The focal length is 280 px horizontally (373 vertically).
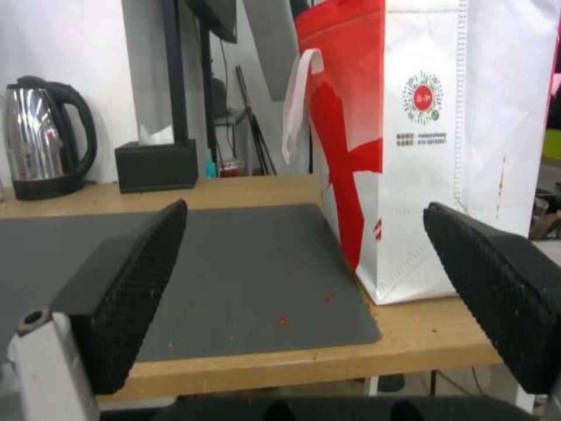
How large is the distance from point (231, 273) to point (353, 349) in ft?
0.683

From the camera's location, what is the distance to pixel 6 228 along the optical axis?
1.907 ft

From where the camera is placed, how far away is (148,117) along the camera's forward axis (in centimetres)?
93.5

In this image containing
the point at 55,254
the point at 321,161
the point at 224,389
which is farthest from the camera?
the point at 55,254

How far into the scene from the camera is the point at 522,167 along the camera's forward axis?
12.75 inches

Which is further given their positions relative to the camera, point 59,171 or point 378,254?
point 59,171

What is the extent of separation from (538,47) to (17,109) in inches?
40.22

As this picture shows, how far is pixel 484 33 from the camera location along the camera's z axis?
11.85 inches

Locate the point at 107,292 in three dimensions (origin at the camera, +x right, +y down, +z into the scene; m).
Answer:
(-0.045, 0.015, 0.074)

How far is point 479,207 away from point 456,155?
0.184ft

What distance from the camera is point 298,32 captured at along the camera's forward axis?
1.286 ft

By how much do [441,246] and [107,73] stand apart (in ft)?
3.160

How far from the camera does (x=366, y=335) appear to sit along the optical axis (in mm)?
322

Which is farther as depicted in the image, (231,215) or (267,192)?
(267,192)

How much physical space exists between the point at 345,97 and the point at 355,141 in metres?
0.041

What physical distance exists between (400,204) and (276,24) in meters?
1.585

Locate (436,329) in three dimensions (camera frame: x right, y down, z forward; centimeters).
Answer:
(17.9, 10.0, 32.6)

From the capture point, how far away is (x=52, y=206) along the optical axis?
2.297 feet

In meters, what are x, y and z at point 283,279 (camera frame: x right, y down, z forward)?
(0.003, 0.073, 0.421)

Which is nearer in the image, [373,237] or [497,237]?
[497,237]

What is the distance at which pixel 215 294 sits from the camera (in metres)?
0.392

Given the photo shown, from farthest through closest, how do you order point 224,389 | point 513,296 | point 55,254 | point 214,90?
point 214,90 → point 55,254 → point 224,389 → point 513,296

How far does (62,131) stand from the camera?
0.765m
